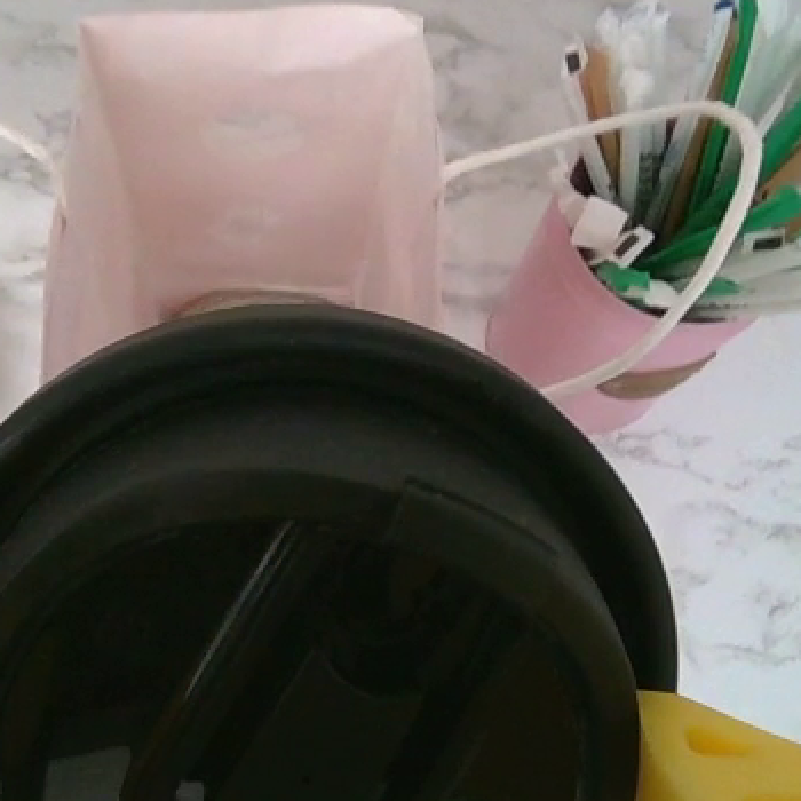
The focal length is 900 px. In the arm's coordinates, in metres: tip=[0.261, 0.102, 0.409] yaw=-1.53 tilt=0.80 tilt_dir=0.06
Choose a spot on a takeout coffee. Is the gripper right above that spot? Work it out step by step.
Takeout coffee: pixel (300, 644)
Where the gripper would land: (282, 746)
Error right in the picture ≈ 0.002 m
Error up in the picture ≈ 0.009 m
Picture right, in the arm's axes = (cos(yaw), sin(yaw)) = (cos(-1.53), sin(-1.53)) = (0.041, -0.999)
Picture up, in the arm's axes = (-sin(yaw), cos(yaw)) = (0.999, 0.041)
Move = error right * picture right + error up * picture up = 0.002 * (0.041, -0.999) + 0.009 * (0.999, 0.041) = (0.009, -0.002) m
Goal = tip + move = (0.261, 0.102) + (0.009, -0.002) = (0.270, 0.100) m
Distance to move = sqrt(0.009^2 + (-0.002)^2) = 0.009 m
Lined up (within 0.02 m)? 0.009 < 0.02, so yes
